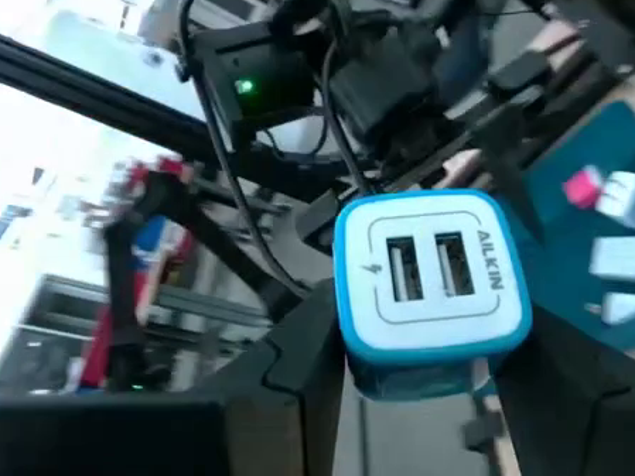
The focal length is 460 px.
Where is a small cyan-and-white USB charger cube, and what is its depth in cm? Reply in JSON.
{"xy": [429, 280], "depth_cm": 8.0}
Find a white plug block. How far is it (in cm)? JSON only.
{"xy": [621, 254], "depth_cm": 39.1}
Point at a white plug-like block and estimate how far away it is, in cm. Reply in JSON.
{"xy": [634, 199], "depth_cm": 38.0}
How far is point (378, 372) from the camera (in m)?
0.080
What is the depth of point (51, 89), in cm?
44.2
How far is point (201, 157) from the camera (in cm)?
51.2
